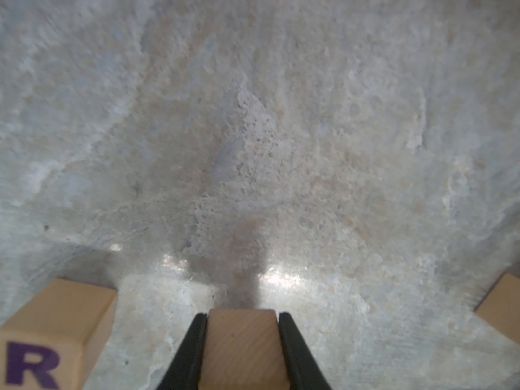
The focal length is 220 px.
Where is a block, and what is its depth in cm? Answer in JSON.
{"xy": [242, 355], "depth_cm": 7.4}
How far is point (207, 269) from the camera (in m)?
0.110
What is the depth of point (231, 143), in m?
0.094
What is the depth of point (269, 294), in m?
0.117
